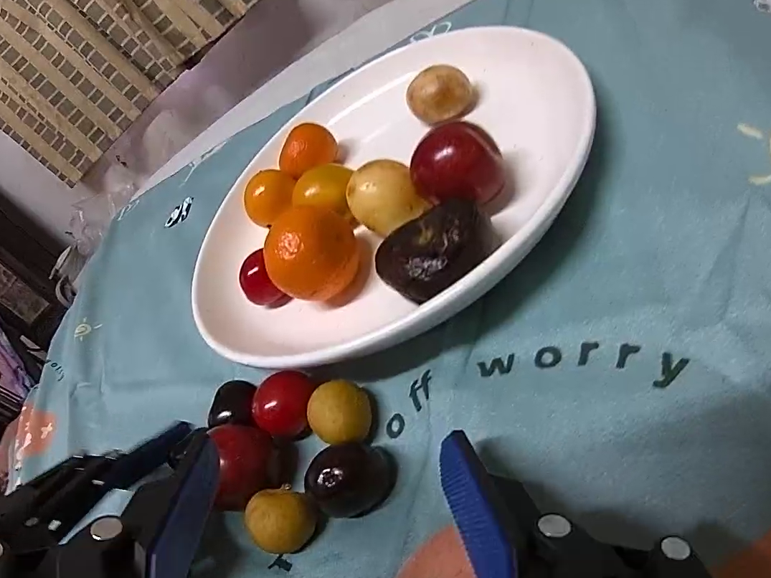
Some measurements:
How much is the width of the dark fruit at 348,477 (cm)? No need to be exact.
approximately 3 centimetres
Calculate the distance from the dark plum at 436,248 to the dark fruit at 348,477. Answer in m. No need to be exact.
approximately 0.09 metres
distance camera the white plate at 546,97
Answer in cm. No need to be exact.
approximately 18 centimetres
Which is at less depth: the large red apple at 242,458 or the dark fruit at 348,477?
the dark fruit
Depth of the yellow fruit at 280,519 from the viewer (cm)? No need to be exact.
approximately 15 centimetres
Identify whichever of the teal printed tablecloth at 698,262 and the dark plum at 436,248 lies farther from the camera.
the dark plum
